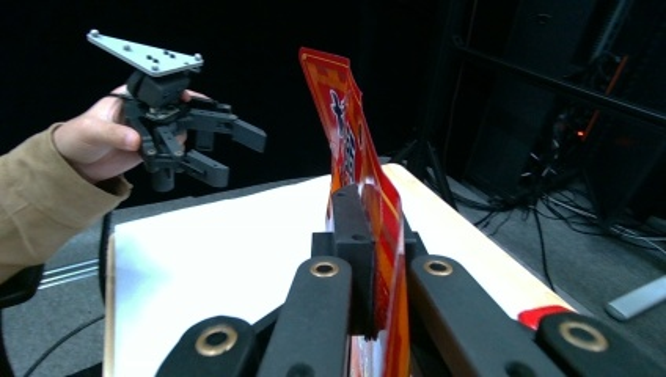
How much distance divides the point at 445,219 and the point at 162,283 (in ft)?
1.552

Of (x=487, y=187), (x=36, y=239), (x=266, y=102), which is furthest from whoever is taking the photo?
(x=487, y=187)

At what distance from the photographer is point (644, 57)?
1488 mm

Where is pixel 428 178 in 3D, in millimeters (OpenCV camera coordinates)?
(492, -58, 1743)

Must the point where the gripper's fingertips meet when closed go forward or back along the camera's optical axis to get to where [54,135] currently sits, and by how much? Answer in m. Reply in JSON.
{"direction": "forward", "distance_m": 0.238}

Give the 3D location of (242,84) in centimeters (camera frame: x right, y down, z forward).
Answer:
(-31.5, -37.4, 120.3)

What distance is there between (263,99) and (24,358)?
3.585ft

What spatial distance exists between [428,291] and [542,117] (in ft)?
5.419

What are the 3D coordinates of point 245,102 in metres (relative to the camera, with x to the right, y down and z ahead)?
(-0.315, -0.318, 1.247)

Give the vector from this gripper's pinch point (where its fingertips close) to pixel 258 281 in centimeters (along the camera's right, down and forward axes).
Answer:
(-11.2, 12.1, 36.6)

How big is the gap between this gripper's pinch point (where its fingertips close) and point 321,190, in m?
0.551

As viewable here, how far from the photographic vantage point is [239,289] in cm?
46.6

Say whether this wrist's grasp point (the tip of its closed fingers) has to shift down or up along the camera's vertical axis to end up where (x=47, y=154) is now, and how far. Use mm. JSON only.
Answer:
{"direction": "up", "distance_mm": 44}

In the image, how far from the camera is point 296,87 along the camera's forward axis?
4.290ft

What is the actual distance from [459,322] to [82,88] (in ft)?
4.059

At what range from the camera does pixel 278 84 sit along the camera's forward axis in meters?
1.266

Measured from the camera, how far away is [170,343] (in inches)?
15.77

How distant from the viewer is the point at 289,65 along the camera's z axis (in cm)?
124.6

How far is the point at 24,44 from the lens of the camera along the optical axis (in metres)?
0.879

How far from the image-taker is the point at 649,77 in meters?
1.401

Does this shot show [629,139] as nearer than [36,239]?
No

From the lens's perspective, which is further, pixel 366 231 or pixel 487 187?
pixel 487 187

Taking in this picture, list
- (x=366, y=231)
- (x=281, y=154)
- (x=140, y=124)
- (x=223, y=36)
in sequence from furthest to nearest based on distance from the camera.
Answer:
(x=281, y=154)
(x=223, y=36)
(x=140, y=124)
(x=366, y=231)

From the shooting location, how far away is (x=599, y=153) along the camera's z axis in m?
1.739

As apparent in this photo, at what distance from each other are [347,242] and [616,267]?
1877mm

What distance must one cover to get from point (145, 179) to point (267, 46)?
0.637m

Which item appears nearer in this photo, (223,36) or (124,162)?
(124,162)
